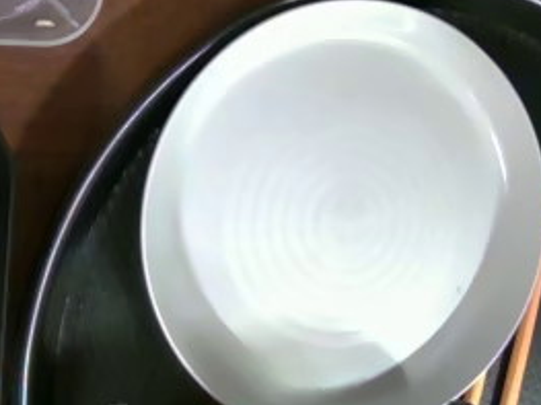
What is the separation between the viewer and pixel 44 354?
0.847 feet

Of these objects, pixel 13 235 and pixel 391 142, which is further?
pixel 391 142

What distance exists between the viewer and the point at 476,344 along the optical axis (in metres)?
0.316

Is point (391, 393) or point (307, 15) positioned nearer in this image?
point (307, 15)

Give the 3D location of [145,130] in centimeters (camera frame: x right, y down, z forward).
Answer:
(-4.9, -2.8, 26.3)

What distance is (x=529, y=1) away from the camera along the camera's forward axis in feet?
0.991

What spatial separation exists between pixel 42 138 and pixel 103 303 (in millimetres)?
69

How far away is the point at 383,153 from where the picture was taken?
30.2 centimetres

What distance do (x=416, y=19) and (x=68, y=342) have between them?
0.197 meters

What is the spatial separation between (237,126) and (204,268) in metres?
0.061

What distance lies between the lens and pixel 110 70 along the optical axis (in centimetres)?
26.9

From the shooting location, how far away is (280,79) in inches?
11.13

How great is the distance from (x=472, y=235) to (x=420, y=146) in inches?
2.03

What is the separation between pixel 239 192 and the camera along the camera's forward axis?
283mm

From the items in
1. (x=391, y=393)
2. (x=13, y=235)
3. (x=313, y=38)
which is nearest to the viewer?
(x=13, y=235)

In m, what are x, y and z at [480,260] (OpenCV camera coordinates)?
(0.102, 0.028, 0.322)

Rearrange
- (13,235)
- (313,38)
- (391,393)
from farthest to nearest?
(391,393) > (313,38) > (13,235)

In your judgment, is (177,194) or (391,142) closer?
(177,194)

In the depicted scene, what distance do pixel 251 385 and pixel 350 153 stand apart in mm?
110

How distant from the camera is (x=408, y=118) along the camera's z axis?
0.303 meters

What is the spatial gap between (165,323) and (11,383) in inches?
2.36

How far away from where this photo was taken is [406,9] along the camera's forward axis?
0.281 metres

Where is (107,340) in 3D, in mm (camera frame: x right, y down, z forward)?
(-66, 56, 273)
